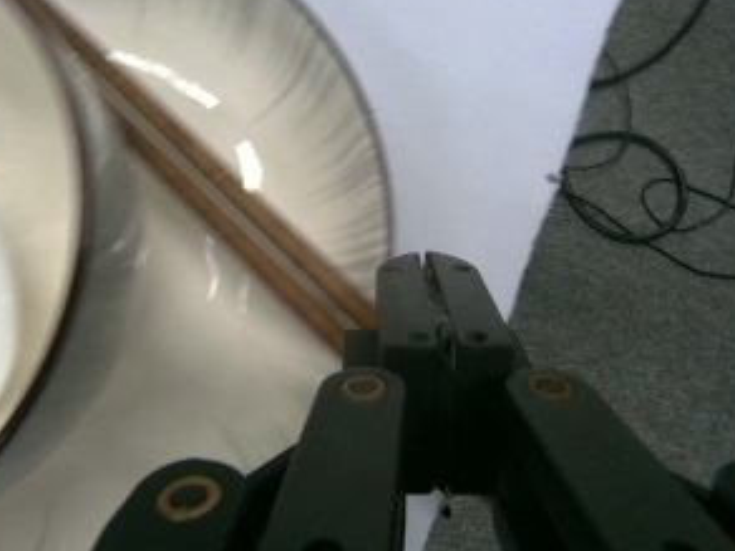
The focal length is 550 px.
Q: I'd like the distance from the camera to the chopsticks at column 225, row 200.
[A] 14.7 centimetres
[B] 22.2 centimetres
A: A
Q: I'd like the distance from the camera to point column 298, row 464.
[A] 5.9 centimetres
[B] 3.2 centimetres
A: A
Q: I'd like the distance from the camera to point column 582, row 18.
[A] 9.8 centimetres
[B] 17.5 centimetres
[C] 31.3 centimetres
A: B
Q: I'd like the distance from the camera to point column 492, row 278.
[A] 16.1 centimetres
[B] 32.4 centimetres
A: A
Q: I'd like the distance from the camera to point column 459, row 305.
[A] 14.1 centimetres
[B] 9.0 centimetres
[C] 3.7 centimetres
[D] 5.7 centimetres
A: B
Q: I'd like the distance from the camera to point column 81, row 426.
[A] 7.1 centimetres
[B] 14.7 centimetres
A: B
